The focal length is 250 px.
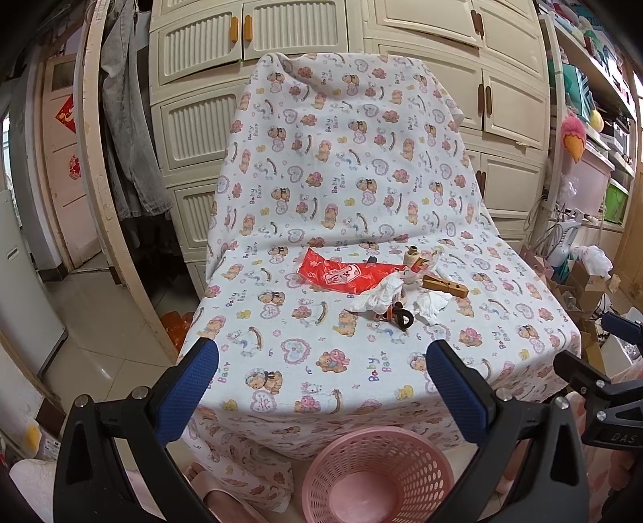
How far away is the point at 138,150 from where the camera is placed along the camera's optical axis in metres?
0.439

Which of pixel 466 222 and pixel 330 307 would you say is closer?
pixel 330 307

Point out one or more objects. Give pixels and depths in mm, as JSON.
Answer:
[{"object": "patterned cloth", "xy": [342, 193], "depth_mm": 433}]

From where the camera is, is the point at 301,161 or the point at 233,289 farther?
the point at 301,161

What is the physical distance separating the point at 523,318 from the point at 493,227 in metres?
0.301

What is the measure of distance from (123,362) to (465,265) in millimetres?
1113

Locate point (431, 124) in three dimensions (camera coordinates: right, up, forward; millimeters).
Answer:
(242, 312, 430)

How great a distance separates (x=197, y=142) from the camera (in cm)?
51.0

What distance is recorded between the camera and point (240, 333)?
27.6 cm

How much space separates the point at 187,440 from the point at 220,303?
194mm

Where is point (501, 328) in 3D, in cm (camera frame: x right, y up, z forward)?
(23.6, -7.8, 25.0)

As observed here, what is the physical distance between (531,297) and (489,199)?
1.723ft

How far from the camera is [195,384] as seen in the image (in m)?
0.083

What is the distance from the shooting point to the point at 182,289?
1.070m

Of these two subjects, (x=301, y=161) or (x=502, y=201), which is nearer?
(x=301, y=161)

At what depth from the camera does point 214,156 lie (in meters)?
0.534

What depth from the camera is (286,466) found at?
0.422 m

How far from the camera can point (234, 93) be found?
0.446 meters
